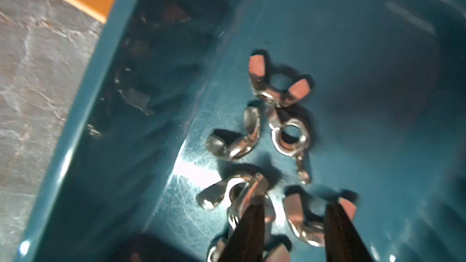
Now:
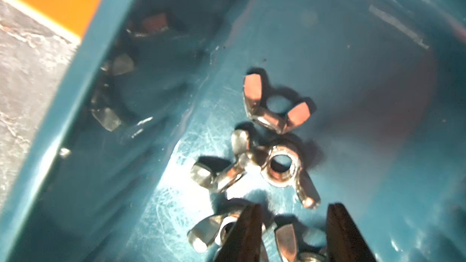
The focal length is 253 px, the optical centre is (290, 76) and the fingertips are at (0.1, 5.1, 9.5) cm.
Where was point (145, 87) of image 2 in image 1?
[161, 68]
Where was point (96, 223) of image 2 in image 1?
[120, 190]
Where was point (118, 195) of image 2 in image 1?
[144, 165]
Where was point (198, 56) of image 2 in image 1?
[206, 40]
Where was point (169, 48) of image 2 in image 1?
[181, 29]
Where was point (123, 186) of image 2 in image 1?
[145, 157]
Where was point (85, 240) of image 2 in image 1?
[111, 205]
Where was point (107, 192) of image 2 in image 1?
[131, 162]
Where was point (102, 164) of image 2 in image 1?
[127, 139]
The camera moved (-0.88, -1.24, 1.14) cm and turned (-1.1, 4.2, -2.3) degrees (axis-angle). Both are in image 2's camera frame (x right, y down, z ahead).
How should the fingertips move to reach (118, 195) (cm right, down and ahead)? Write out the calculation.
In image 1: (144, 165)
Lens distortion: small
Without the rotation = (144, 165) rotated by (1.1, -4.2, 2.3) degrees = (116, 157)
Shift in y = 157 - 195 = -38 px
Pixels from centre = 157 - 76 = 81 px
Depth = (focal length * move down - pixels from centre * move ahead) / shift = (253 * (-1.24) - 81 * 1.14) / (-38) = (-313.72 - 92.34) / (-38) = -406.06 / (-38) = 10.7 cm
Right of the camera: about -7.3 cm
Down from the camera: about 4.7 cm
Offset = (right, down, depth) - fingertips = (-7.3, 4.7, 10.7) - (0.1, 5.1, 9.5) = (-7.4, -0.4, 1.2) cm
Would closing now pinch that exact spot? no
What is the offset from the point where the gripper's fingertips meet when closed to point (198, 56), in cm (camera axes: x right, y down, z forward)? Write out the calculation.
In image 1: (206, 40)
Lens distortion: small, but non-square pixels can throw off triangulation
Depth by eye: about 10.3 cm
Right of the camera = (x - centre x) * depth / focal length = (198 - 290) * 10.3 / 253 = -3.7 cm
Down from the camera = (y - centre y) * depth / focal length = (56 - 76) * 10.3 / 253 = -0.8 cm
Offset = (right, down, depth) - fingertips = (-3.7, -0.8, 10.3) - (0.1, 5.1, 9.5) = (-3.8, -5.9, 0.8) cm
Would closing now pinch that exact spot? no
